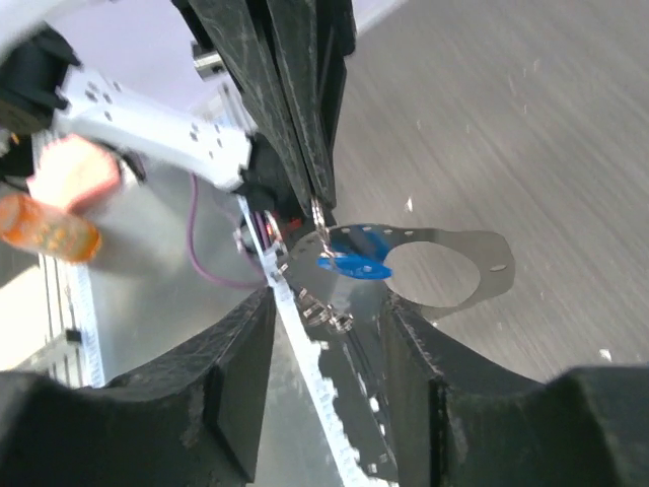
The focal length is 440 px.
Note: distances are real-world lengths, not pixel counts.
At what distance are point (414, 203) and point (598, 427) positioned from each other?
55.7cm

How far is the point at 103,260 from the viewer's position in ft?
2.677

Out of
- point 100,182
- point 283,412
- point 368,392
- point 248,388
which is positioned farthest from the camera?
point 100,182

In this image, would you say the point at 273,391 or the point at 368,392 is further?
the point at 273,391

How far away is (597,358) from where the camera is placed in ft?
1.431

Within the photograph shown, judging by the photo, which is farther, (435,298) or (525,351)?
(435,298)

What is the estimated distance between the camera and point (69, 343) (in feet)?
2.496

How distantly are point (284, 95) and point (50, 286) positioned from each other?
875 millimetres

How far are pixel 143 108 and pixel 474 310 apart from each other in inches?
16.80

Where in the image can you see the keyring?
[451,248]

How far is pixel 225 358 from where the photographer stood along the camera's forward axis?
0.295 ft

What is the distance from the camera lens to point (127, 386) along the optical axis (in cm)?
7.3

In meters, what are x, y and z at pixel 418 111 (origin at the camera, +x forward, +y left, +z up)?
(0.622, -0.134, 0.188)

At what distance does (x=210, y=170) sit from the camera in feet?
1.680

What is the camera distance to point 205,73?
0.216 metres

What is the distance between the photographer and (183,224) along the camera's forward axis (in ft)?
2.475

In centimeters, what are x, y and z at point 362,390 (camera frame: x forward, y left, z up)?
(53.0, -4.6, -17.8)

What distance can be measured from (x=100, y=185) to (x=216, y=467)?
0.889 meters
